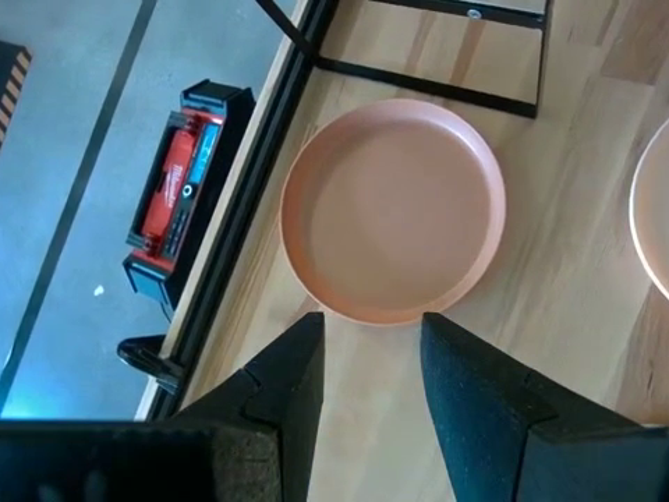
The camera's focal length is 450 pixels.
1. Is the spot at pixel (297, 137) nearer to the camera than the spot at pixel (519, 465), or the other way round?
The spot at pixel (519, 465).
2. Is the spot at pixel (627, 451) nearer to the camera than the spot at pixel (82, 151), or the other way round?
The spot at pixel (627, 451).
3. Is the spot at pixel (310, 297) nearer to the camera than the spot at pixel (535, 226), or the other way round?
The spot at pixel (535, 226).
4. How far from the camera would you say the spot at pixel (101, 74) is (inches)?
69.9 inches.
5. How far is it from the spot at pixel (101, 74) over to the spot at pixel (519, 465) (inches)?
82.1 inches.
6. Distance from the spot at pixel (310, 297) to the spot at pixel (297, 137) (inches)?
5.9 inches.
